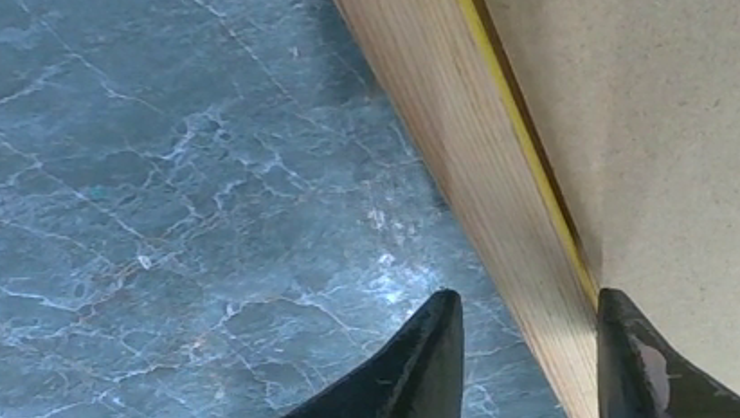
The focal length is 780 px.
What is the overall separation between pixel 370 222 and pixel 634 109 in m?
0.055

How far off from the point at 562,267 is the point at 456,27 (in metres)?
0.058

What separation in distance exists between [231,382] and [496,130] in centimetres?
9.7

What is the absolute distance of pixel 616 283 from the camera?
162 millimetres

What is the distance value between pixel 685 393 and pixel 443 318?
4.4 cm

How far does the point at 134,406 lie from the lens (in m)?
0.198

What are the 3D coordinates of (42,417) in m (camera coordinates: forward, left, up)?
(0.201, 0.074, -0.049)

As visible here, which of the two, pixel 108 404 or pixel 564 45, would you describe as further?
pixel 108 404

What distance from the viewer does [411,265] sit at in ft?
0.532

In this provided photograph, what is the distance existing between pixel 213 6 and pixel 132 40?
0.014 meters

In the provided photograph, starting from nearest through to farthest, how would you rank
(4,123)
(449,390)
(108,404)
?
(449,390), (4,123), (108,404)

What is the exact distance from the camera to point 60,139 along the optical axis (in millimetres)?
143

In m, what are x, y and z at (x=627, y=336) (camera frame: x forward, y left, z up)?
(0.108, -0.037, -0.019)

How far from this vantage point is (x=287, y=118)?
138mm

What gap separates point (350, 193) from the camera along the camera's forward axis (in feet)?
0.489

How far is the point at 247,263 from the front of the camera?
0.163 meters

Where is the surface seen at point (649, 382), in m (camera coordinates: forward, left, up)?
(0.091, -0.034, -0.021)

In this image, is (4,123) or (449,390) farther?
(4,123)

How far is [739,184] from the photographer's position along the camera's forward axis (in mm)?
139

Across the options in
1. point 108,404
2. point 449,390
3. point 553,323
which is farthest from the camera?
point 108,404

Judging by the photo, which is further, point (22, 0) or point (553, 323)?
point (553, 323)

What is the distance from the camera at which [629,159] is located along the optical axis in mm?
138

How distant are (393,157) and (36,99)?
5.7 cm
